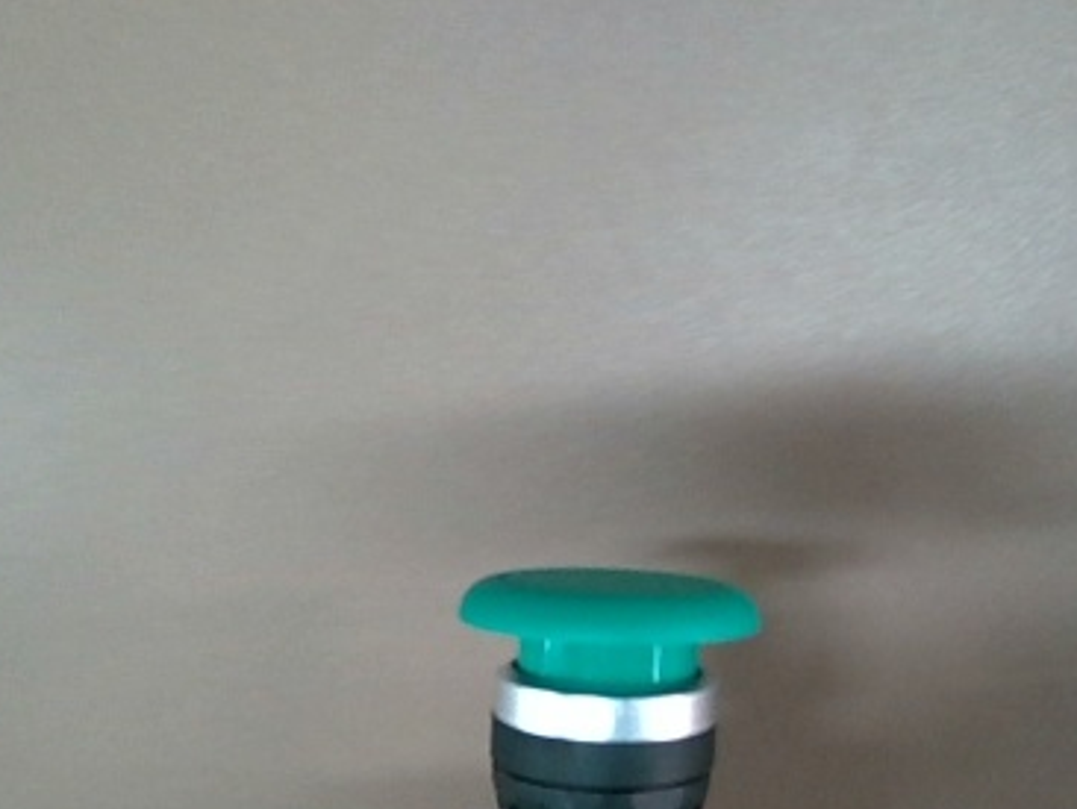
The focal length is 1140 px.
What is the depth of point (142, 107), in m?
0.230
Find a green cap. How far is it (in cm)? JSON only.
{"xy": [604, 616], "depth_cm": 14.3}
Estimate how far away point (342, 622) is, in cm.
24.3
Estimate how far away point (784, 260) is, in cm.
21.3
